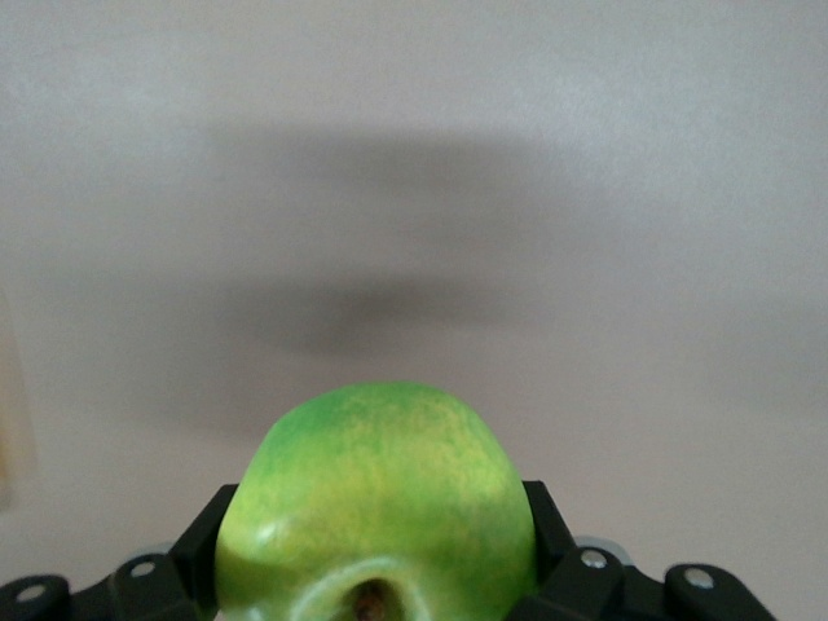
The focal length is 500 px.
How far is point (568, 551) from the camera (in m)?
0.109
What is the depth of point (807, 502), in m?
0.379
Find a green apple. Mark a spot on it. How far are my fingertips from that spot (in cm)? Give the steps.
Where the fingertips would meet: pixel (384, 494), depth ~ 16.4 cm
Green apple: pixel (378, 507), depth ~ 10.5 cm
Ahead = object depth - fingertip depth = 10.5 - 16.4 = -5.9 cm
Right of the fingertips ~ 0.3 cm
Down from the fingertips ~ -1.9 cm
Distance = sqrt(ahead**2 + right**2 + down**2) = sqrt((-5.9)**2 + 0.3**2 + (-1.9)**2) = 6.2 cm
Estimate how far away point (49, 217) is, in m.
0.411
